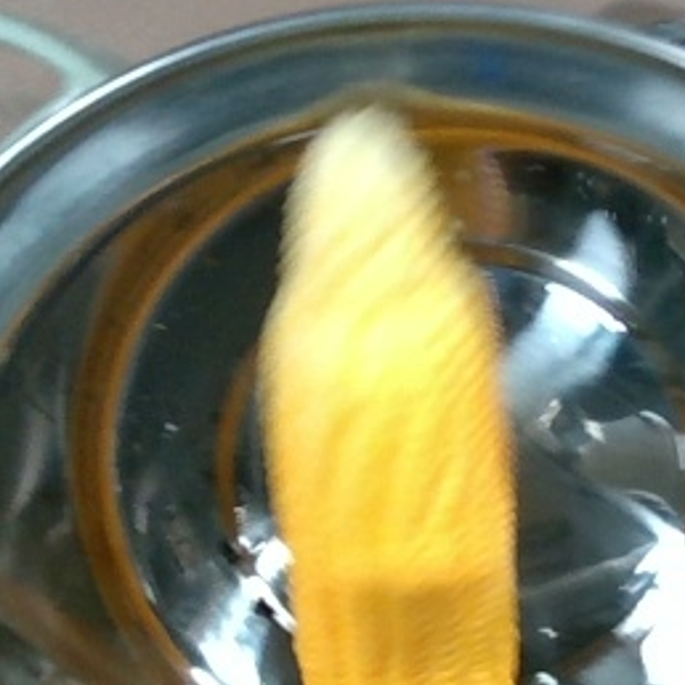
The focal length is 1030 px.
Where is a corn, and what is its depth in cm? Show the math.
Pixel: (380, 396)
Opposite edges: (274, 502), (511, 475)
Size in pixels = √((511 − 274)² + (502 − 475)²) = 239 px
Physical size ≈ 4.7 cm
Distance from the camera = focal length × physical size / size in pixels = 1030 × 4.7 / 239 = 20.3 cm
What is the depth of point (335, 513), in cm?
19.6
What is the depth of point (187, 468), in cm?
26.6
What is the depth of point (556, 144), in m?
0.189
